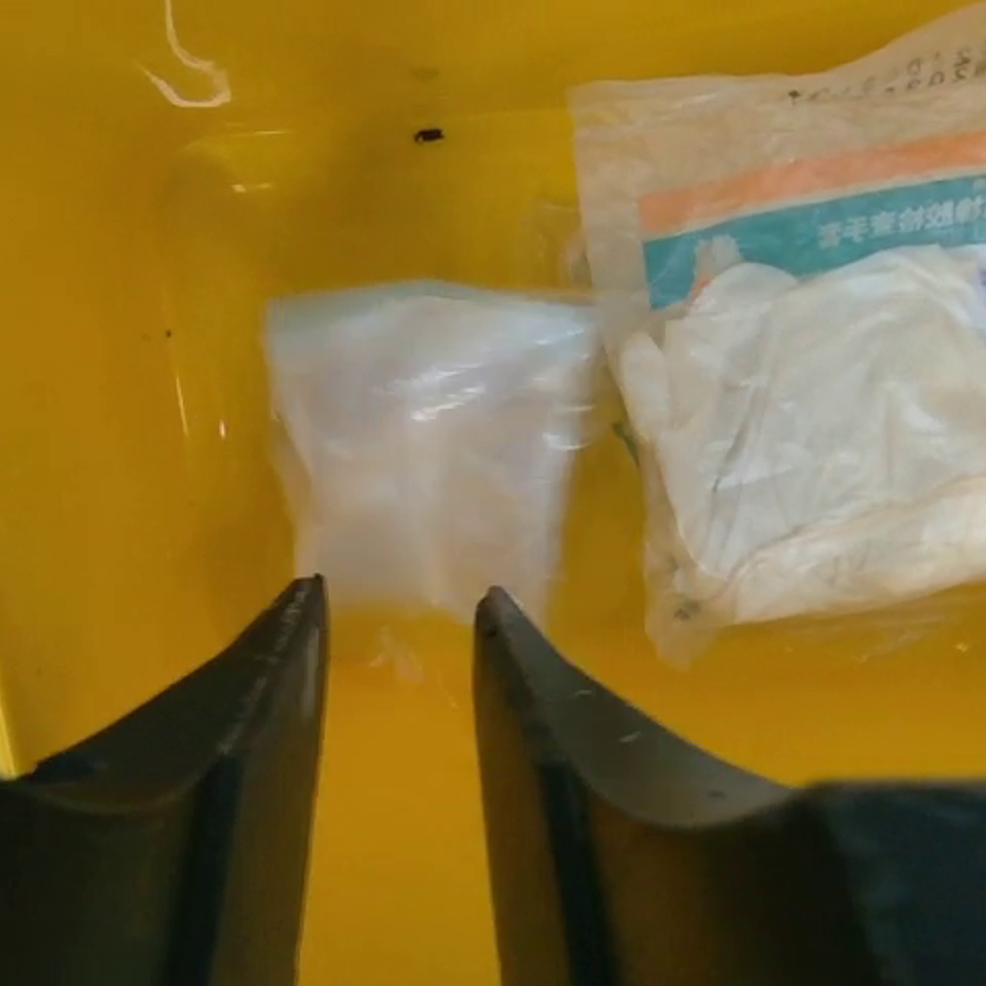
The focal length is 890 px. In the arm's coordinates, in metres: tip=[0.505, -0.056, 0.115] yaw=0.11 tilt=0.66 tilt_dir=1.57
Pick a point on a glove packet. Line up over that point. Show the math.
Glove packet: pixel (845, 393)
Going straight down, the gripper lands at: (371, 527)
Gap right in the image ≈ 0.091 m
Gap up in the image ≈ 0.033 m
Image right, in the arm's axes = (cos(yaw), sin(yaw)) = (cos(0.11), sin(0.11)) = (0.994, 0.110)
Image up, in the arm's axes = (-sin(yaw), cos(yaw)) = (-0.110, 0.994)
Move = gap right * image right + gap up * image up = 0.091 * (0.994, 0.110) + 0.033 * (-0.110, 0.994) = (0.087, 0.043) m
New position = tip + move = (0.505, -0.056) + (0.087, 0.043) = (0.592, -0.013) m
Length of the move = sqrt(0.087^2 + 0.043^2) = 0.097 m
Lined up already (within 0.02 m)? 0.097 >= 0.02, so no
